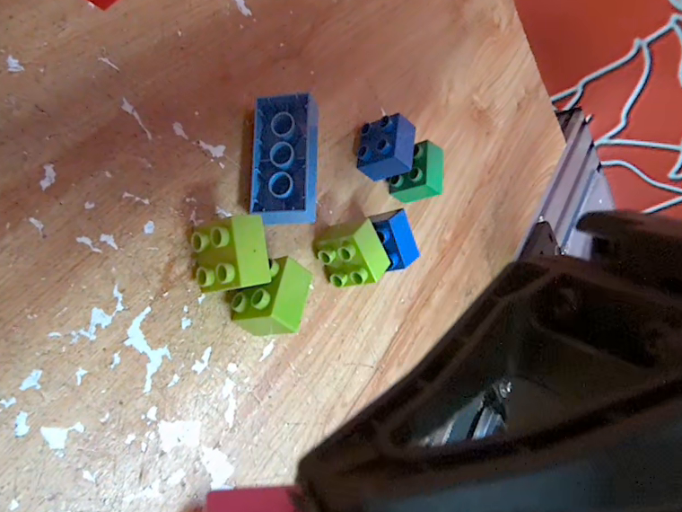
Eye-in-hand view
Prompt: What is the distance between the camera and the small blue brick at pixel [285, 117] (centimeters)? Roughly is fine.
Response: Around 33 cm.

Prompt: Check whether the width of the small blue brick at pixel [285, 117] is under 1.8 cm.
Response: Nope

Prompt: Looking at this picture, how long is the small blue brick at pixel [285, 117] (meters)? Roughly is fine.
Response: 0.07 m or so.

